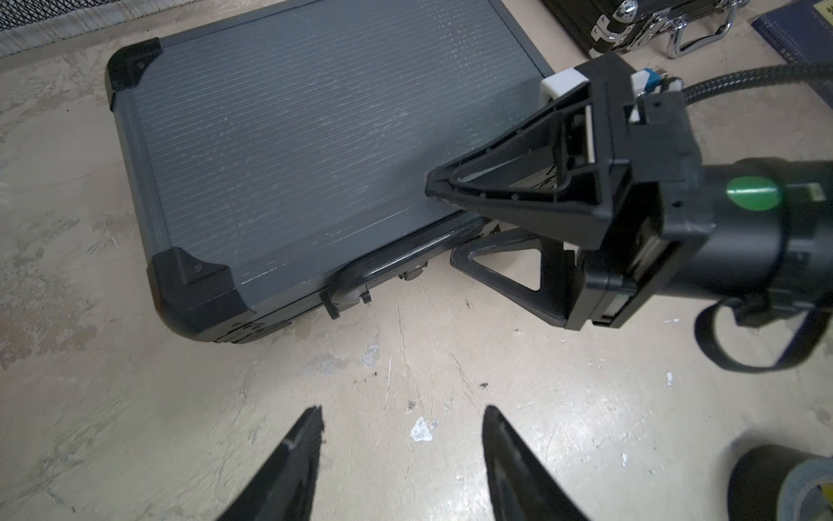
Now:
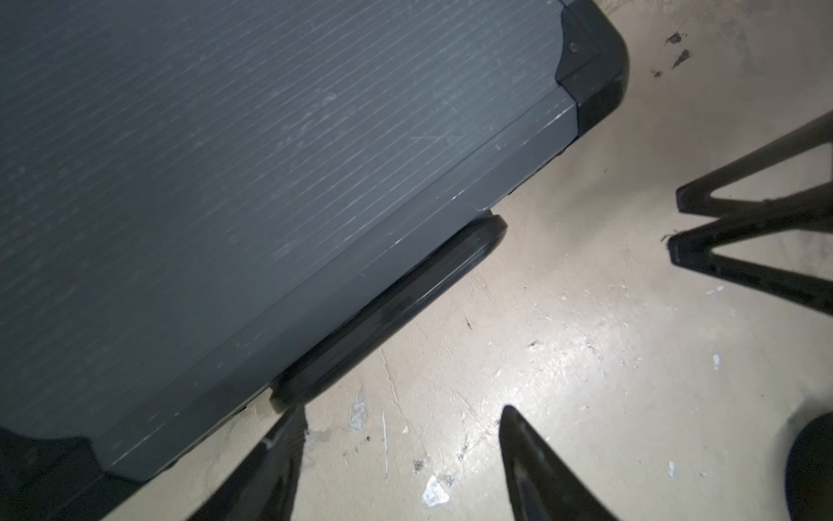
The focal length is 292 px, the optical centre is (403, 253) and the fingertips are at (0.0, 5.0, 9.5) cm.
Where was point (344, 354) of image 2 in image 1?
[384, 266]
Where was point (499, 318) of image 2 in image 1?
[492, 304]
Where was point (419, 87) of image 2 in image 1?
[457, 117]
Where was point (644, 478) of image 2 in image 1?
[600, 462]
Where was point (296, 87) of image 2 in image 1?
[385, 104]
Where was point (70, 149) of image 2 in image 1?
[253, 113]
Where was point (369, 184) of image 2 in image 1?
[420, 163]
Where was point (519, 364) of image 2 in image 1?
[504, 343]
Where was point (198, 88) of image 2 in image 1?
[330, 96]
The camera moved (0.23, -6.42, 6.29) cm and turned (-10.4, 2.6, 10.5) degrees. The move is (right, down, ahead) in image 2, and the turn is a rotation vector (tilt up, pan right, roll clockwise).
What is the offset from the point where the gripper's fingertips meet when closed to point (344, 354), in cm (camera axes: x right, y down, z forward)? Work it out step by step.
Match in image 1: (384, 266)
Lens distortion: small
Without the rotation = (384, 266) rotated by (10.4, -2.6, -10.5) degrees = (368, 218)
Parallax in y = 218 - 354 = -136 px
Pixels from centre = 218 - 253 = -35 px
Depth = (focal length * move down - pixels from centre * move ahead) / parallax = (292 * (-6.42) - (-35) * 6.29) / (-136) = (-1874.64 - (-220.15)) / (-136) = -1654.49 / (-136) = 12.2 cm
Right of the camera: about -2.4 cm
Down from the camera: about 3.9 cm
From the fingertips = (right, down, depth) - fingertips = (-2.4, 3.9, 12.2) - (0.0, 5.0, 9.5) = (-2.4, -1.1, 2.7) cm
Between the fingers? no
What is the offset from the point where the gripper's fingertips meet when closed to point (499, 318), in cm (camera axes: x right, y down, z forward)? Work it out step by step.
Match in image 1: (492, 304)
Lens distortion: small
Without the rotation = (492, 304) rotated by (10.4, -2.6, -10.5) degrees = (480, 235)
Parallax in y = 235 - 318 = -83 px
Pixels from centre = 235 - 253 = -18 px
Depth = (focal length * move down - pixels from centre * move ahead) / parallax = (292 * (-6.42) - (-18) * 6.29) / (-83) = (-1874.64 - (-113.22)) / (-83) = -1761.42 / (-83) = 21.2 cm
Right of the camera: about 7.0 cm
Down from the camera: about 4.5 cm
From the fingertips = (right, down, depth) - fingertips = (7.0, 4.5, 21.2) - (0.0, 5.0, 9.5) = (7.0, -0.5, 11.7) cm
Between the fingers? no
